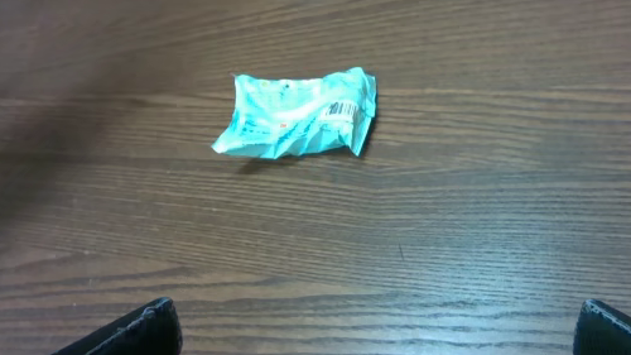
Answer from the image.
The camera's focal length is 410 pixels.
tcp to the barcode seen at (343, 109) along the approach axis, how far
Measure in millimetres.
223 mm more.
